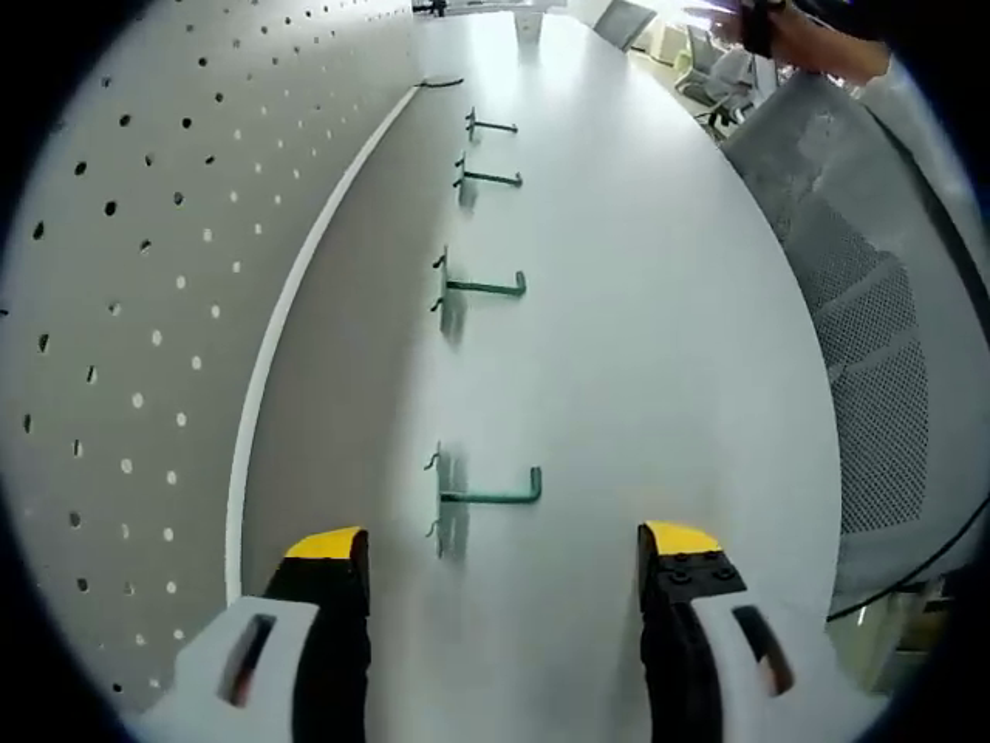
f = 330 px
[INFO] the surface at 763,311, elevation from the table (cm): 0.0
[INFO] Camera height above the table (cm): 13.5
